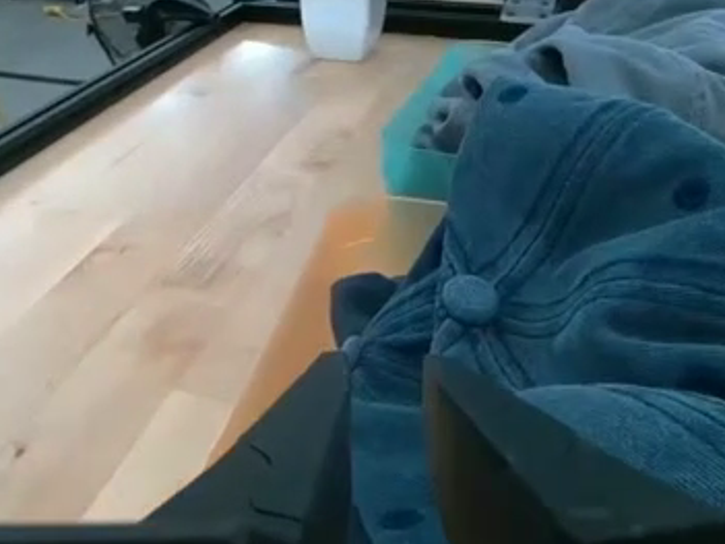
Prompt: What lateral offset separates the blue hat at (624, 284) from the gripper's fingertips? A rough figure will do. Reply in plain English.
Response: Roughly 66 mm right.

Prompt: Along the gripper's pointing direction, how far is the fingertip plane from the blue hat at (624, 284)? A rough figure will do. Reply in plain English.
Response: The blue hat at (624, 284): 56 mm.

